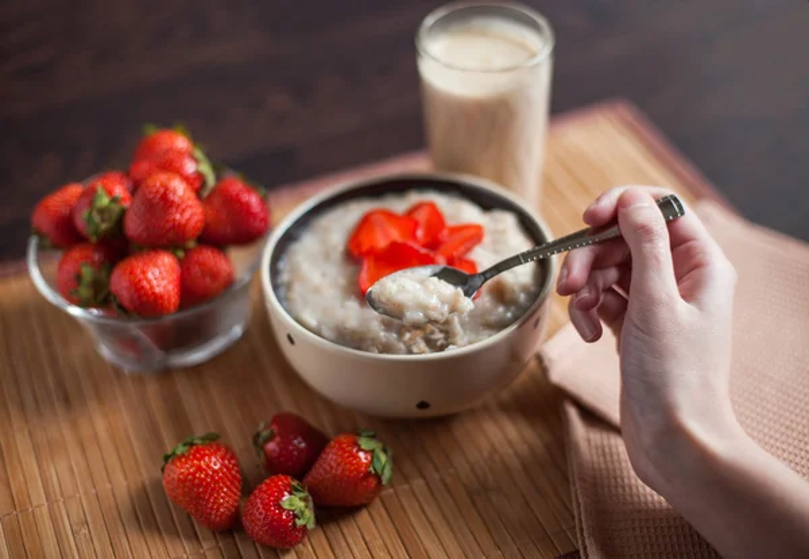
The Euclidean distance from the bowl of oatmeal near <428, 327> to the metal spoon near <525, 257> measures 6 cm.
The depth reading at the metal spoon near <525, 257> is 66 cm.
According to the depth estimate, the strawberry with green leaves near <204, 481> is 63 cm from the camera.
